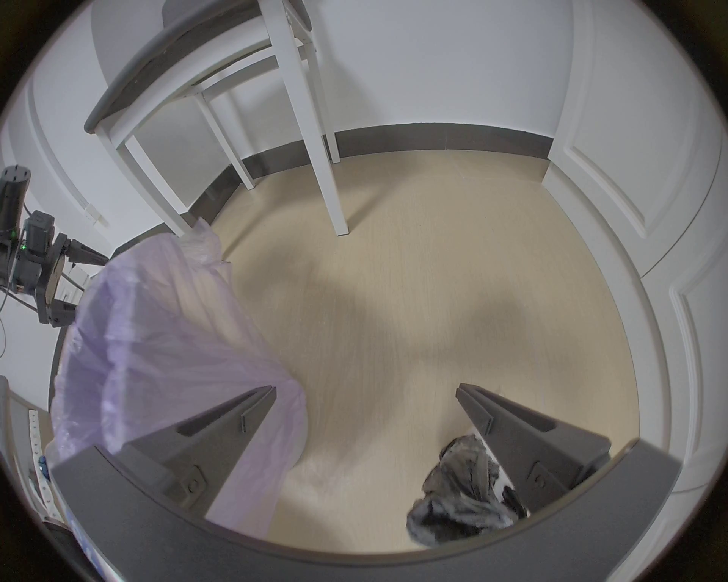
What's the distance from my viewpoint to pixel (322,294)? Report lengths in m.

The camera is 0.333 metres from pixel (322,294).

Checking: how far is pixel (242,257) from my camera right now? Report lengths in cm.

Maybe 42.0 centimetres.

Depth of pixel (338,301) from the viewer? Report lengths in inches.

That's 12.7 inches.

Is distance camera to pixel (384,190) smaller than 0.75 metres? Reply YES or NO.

YES

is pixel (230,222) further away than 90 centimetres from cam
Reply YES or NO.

NO

